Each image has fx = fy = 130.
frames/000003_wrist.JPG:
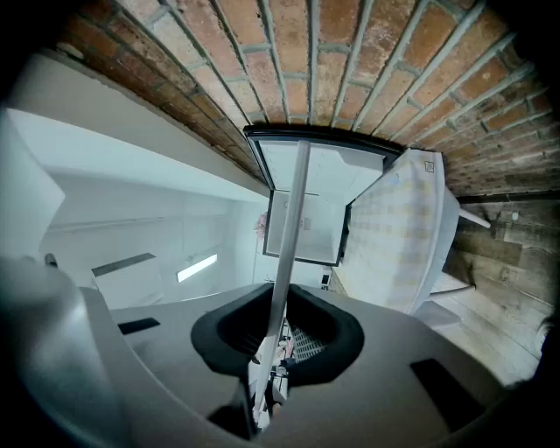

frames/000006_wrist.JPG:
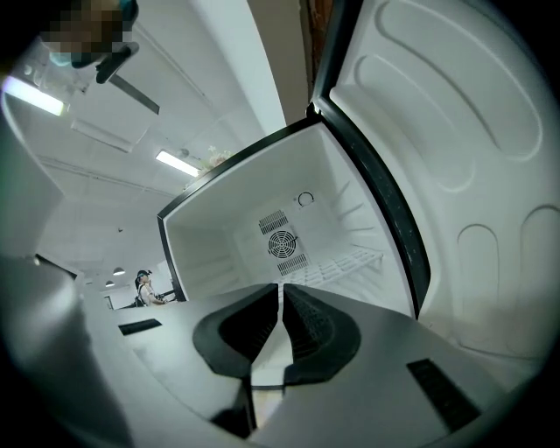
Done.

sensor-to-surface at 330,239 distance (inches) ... 14.1
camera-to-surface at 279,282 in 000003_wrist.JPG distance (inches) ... 3.6
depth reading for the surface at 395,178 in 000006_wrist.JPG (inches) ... 3.8
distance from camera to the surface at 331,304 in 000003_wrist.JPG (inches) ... 2.7
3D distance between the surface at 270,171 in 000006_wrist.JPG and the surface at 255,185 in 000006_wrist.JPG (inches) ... 2.0
